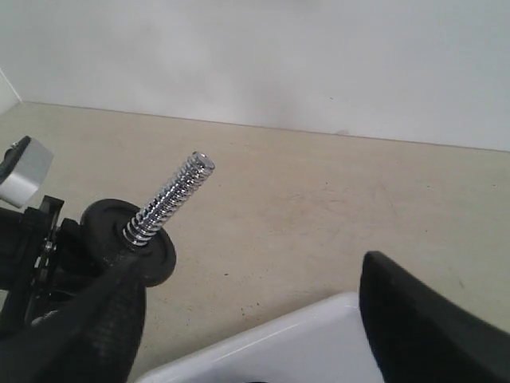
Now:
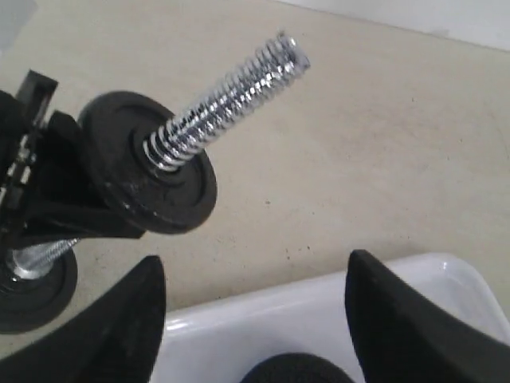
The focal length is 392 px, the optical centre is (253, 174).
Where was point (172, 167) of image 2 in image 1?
[142, 242]
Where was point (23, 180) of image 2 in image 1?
[46, 264]
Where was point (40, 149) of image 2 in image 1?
[57, 243]
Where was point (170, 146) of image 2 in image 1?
[140, 228]
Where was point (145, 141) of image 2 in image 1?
[123, 228]
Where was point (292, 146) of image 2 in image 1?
[241, 230]
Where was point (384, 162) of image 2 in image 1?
[309, 231]
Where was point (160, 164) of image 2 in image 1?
[134, 241]
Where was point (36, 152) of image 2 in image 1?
[56, 244]
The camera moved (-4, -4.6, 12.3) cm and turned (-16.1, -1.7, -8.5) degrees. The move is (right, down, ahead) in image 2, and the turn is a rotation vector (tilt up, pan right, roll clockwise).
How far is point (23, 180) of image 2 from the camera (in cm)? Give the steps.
Match in image 1: (46, 264)
Lens distortion: small
With the camera's turn undone = (46, 264) rotated by (16.1, 1.7, 8.5) degrees = (61, 122)
Shift in y = 122 - 180 = -58 px
Pixels from centre = 122 - 174 = -52 px
Depth = (focal length * move down - pixels from centre * move ahead) / shift = (392 * (-4.6) - (-52) * 12.3) / (-58) = (-1803.2 - (-639.6)) / (-58) = -1163.6 / (-58) = 20.1 cm
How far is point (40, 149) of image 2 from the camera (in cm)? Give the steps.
Match in image 1: (57, 243)
Lens distortion: small
With the camera's turn undone = (57, 243) rotated by (16.1, 1.7, 8.5) degrees = (71, 104)
Shift in y = 104 - 149 = -45 px
Pixels from centre = 104 - 174 = -70 px
Depth = (focal length * move down - pixels from centre * move ahead) / shift = (392 * (-4.6) - (-70) * 12.3) / (-45) = (-1803.2 - (-861)) / (-45) = -942.2 / (-45) = 20.9 cm
